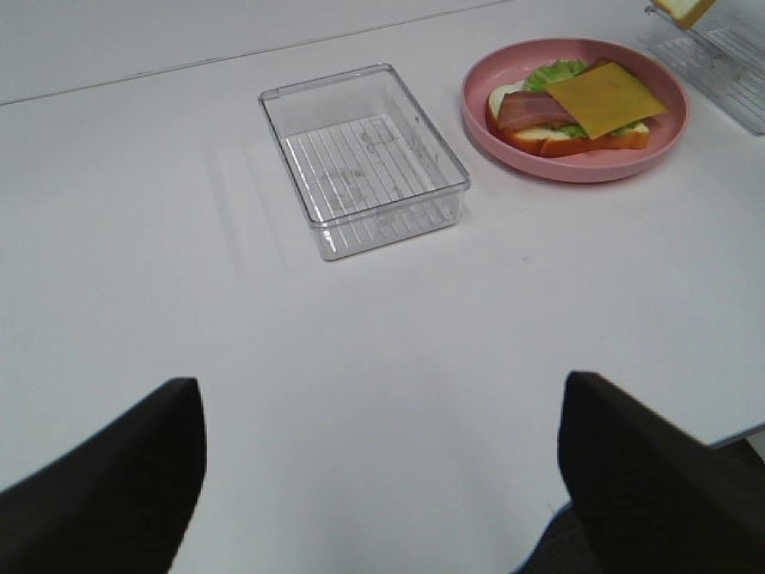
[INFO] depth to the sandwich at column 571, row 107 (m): 0.545
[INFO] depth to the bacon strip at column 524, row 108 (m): 0.545
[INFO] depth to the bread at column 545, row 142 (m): 0.532
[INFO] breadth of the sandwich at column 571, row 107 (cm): 15.6
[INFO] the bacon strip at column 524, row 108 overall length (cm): 5.7
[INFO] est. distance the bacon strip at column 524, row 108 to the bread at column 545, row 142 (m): 0.040
